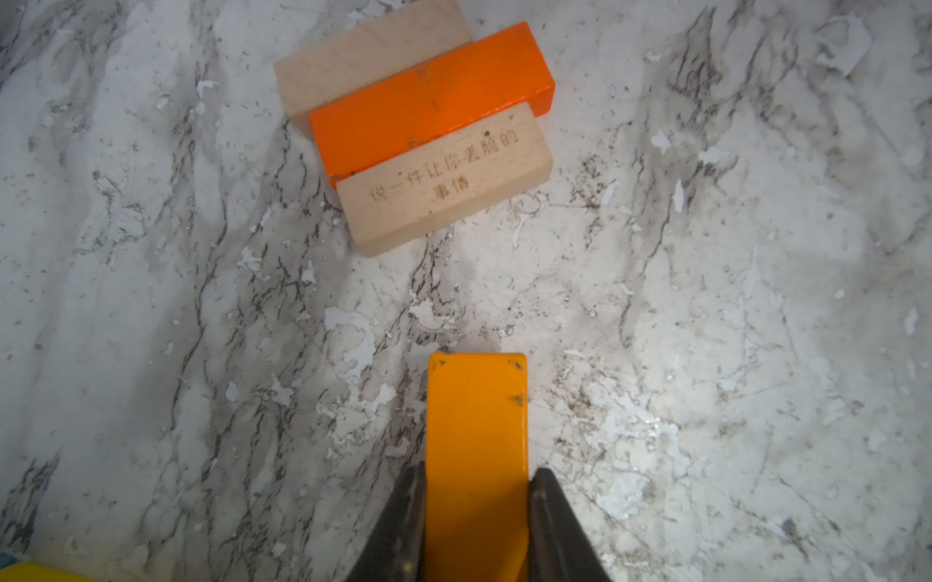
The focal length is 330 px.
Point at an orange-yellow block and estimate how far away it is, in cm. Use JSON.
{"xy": [477, 384], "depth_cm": 8.8}
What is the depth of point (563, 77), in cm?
13.7
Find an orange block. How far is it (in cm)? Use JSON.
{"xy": [493, 73], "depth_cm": 12.4}
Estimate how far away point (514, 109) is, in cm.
12.1
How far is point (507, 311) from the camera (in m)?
0.125
